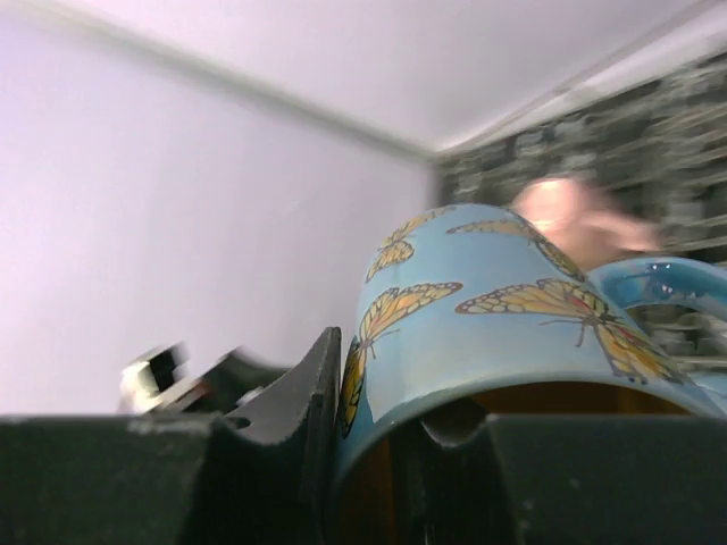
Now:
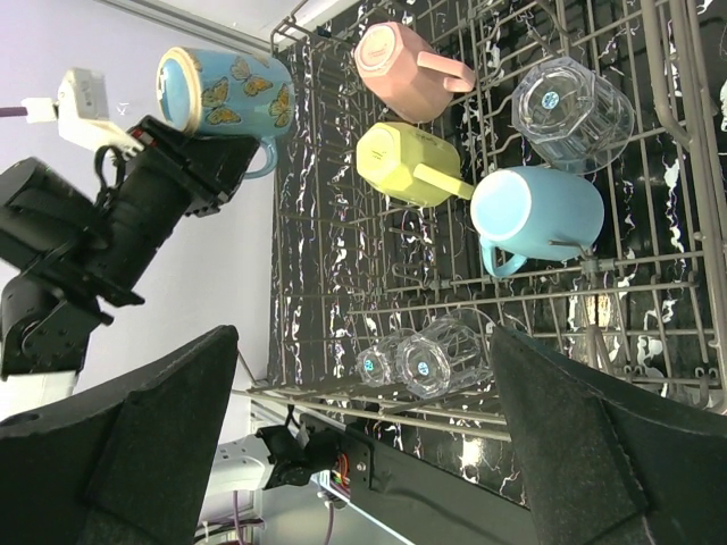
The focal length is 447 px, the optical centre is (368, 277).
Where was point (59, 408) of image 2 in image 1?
on the gripper
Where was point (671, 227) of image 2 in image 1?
out of view
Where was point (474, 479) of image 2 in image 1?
out of view
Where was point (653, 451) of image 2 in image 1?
on the gripper
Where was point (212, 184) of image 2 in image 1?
moved
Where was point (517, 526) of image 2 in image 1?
out of view
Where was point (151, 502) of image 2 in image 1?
on the gripper
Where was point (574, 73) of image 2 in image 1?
out of view
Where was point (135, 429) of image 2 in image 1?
on the gripper
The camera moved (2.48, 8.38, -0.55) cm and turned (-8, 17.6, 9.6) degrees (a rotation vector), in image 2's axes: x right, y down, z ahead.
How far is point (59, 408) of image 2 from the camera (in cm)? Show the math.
Same point in image 1: it moves with the camera, so can't triangulate
Estimated depth ≈ 8.3 cm
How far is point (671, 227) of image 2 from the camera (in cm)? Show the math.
Same point in image 1: out of view, so can't triangulate
Estimated depth ≈ 39.3 cm
